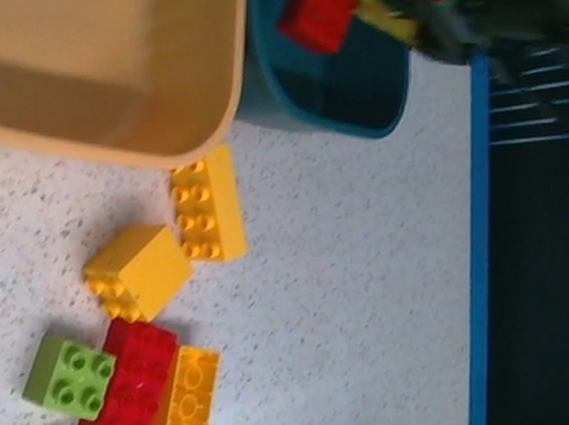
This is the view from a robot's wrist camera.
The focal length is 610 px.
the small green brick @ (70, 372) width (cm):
4
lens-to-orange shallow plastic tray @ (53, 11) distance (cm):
29
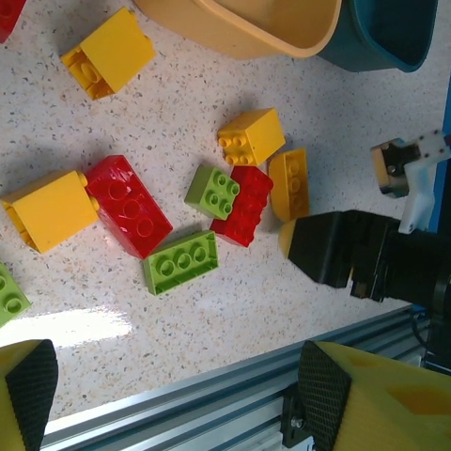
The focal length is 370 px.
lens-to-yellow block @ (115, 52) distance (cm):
20
